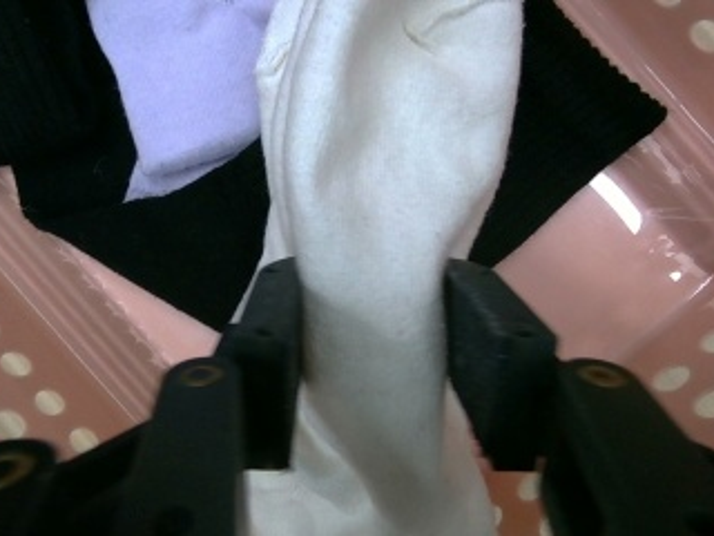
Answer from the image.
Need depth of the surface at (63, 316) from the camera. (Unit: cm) Somewhere near 15.4 cm.
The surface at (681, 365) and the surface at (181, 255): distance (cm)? The distance is about 13.5 cm.
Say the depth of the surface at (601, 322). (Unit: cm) Looks like 14.6 cm.
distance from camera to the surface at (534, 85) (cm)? 13.3 cm from the camera.
